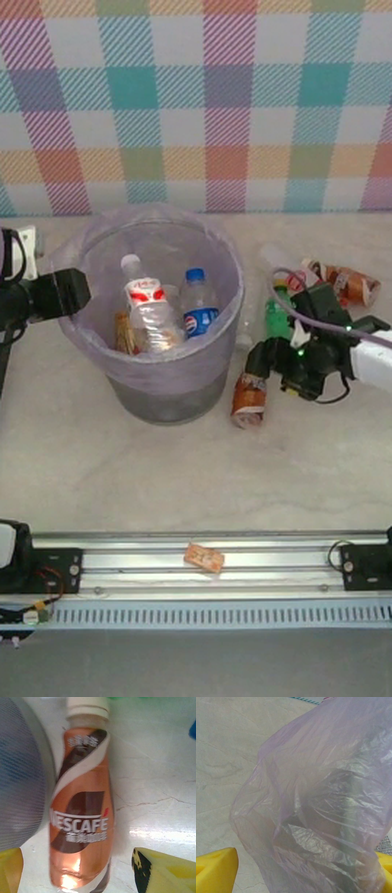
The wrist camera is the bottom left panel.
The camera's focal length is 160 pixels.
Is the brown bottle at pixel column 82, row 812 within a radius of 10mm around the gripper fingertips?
nope

